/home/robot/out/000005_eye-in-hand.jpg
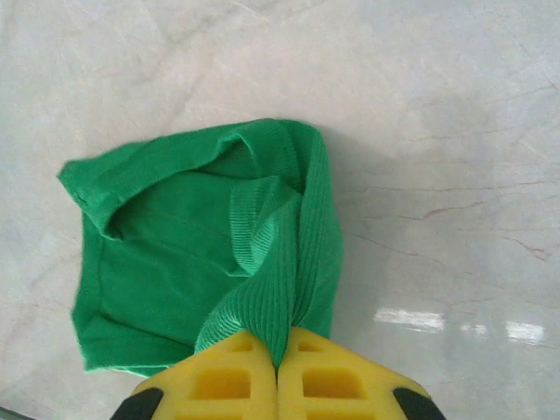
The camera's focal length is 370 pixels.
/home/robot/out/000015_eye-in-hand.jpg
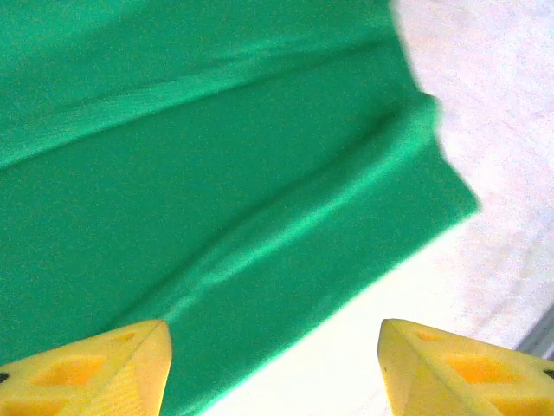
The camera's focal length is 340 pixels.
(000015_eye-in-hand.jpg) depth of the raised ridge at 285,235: 185 millimetres
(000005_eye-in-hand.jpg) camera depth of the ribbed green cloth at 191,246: 257 millimetres
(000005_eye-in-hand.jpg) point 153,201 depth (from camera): 261 millimetres
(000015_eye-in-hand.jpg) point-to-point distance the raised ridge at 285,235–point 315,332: 61 millimetres
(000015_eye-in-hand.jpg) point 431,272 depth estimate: 219 millimetres
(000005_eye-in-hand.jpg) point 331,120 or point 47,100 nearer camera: point 331,120
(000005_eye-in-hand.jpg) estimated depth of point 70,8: 260 millimetres
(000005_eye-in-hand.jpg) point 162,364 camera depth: 277 millimetres
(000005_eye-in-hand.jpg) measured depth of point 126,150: 260 millimetres
